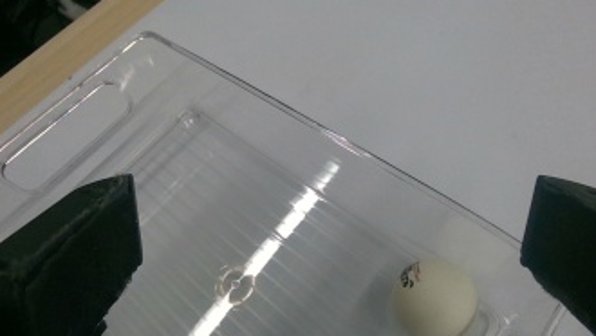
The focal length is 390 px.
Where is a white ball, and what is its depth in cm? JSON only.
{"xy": [436, 293], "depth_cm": 17.9}
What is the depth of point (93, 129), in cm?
31.6
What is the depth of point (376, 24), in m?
0.33
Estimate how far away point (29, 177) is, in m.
0.30
